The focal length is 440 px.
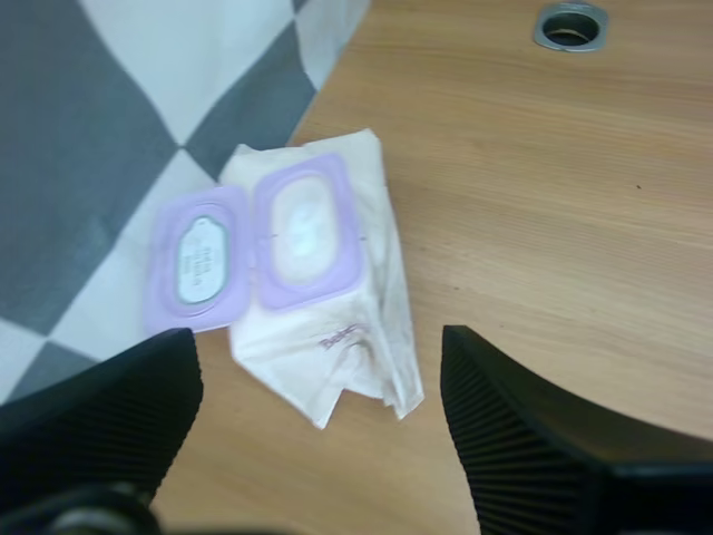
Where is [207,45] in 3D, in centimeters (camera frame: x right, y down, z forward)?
(-11.5, -16.3, 31.6)

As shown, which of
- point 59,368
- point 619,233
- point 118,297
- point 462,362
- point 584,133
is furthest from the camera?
point 584,133

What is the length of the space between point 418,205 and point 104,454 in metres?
0.298

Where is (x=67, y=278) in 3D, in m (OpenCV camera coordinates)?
(-0.181, 0.007, 0.262)

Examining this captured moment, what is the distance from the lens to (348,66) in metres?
0.435

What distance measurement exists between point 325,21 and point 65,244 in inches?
13.50

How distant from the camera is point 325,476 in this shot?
0.854 feet

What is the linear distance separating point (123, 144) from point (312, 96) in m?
0.225

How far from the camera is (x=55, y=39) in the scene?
22.0 cm

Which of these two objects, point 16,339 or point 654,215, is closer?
point 16,339

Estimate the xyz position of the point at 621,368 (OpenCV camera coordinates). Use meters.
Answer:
(0.165, 0.066, 0.276)

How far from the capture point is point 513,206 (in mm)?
341

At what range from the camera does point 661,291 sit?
29.8 centimetres

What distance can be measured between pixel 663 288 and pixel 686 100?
0.195 metres

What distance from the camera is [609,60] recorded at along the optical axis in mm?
410

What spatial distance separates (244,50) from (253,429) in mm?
296

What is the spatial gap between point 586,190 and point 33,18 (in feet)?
1.206

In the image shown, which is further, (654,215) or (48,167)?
(654,215)

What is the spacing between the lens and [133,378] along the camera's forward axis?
88 millimetres

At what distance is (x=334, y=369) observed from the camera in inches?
10.39

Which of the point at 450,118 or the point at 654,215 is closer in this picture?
the point at 654,215

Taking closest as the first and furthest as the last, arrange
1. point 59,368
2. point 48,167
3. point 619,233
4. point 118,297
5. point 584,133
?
point 48,167, point 59,368, point 118,297, point 619,233, point 584,133

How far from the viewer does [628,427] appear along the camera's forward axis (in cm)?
6.4
